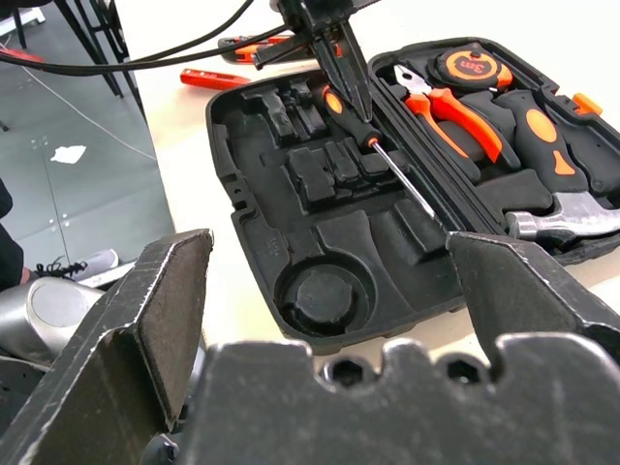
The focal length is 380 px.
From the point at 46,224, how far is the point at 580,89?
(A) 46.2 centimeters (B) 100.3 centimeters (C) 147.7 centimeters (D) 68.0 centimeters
C
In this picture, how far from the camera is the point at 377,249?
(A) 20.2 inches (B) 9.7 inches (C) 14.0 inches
B
